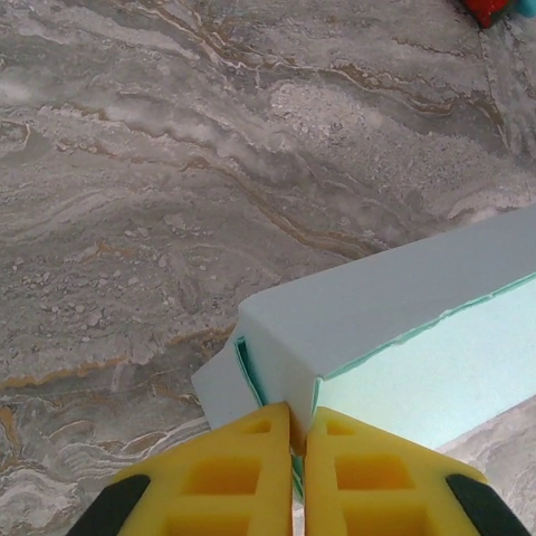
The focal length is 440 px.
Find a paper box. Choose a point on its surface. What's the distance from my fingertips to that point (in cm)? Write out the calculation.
Where the fingertips would meet: pixel (296, 433), depth ≈ 9.3 cm
Paper box: pixel (459, 341), depth ≈ 10.9 cm
Forward = object depth − fingertip depth = 10.9 − 9.3 = 1.6 cm
Right of the fingertips ≈ 4.1 cm
Down from the fingertips ≈ -1.7 cm
Total distance = √(forward² + right² + down²) = √(1.6² + 4.1² + (-1.7)²) = 4.7 cm
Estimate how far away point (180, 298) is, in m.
0.200
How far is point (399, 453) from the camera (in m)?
0.069
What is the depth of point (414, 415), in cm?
10.6
